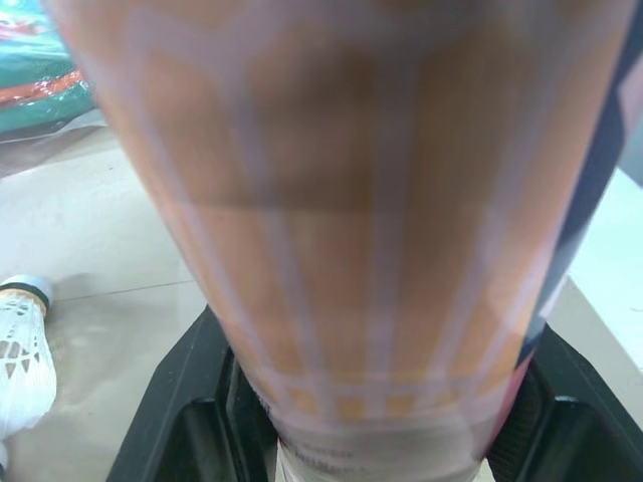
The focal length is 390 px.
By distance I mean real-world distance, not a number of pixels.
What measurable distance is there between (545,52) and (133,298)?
0.23 m

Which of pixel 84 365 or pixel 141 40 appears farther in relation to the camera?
pixel 84 365

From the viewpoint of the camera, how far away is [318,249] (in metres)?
0.04

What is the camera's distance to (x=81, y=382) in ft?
0.60

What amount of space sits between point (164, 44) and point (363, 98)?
0.67 inches

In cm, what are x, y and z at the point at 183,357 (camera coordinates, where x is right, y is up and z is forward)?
(-2.3, -1.9, 6.4)

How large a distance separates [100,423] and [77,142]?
0.872 feet

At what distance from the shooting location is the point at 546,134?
36 millimetres

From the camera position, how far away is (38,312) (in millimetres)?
186

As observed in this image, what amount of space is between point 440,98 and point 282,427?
54mm

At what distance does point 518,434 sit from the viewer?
0.199 feet

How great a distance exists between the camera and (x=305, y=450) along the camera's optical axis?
0.06 meters

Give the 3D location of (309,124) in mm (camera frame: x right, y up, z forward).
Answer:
(-1, 10, 34)

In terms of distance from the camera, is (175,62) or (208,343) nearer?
(175,62)

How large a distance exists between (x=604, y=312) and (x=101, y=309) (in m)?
0.26

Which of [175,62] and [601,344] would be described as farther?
[601,344]

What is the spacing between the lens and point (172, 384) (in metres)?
0.06

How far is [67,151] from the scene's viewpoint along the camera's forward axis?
0.33m

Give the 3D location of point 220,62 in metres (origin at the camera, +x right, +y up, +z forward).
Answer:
(-0.008, 0.015, 0.032)

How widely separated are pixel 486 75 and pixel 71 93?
15.89 inches

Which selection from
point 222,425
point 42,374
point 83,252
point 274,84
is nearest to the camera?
point 274,84

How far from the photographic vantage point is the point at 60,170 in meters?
0.31

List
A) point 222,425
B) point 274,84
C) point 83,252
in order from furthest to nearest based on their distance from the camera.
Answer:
point 83,252
point 222,425
point 274,84
